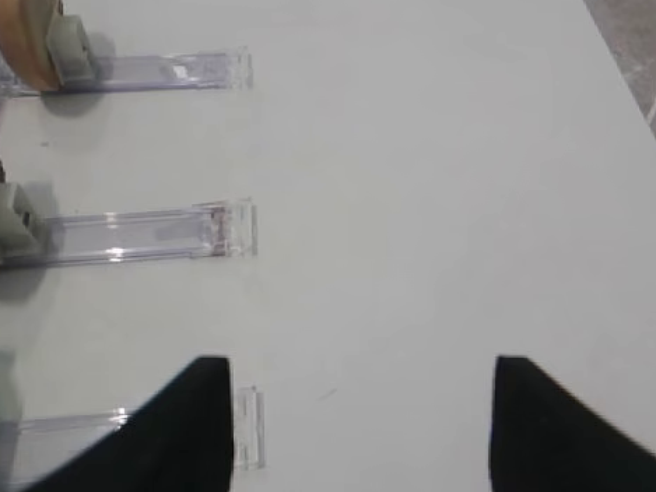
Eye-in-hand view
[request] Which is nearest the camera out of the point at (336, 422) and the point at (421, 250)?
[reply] the point at (336, 422)
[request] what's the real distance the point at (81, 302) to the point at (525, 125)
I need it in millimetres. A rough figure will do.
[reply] roughly 304 mm
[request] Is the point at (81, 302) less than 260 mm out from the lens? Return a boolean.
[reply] false
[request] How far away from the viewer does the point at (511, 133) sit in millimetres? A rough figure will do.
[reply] roughly 460 mm
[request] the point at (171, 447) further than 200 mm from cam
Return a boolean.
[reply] false
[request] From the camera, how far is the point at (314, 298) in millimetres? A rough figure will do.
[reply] roughly 382 mm
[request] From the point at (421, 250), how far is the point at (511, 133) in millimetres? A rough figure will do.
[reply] roughly 121 mm
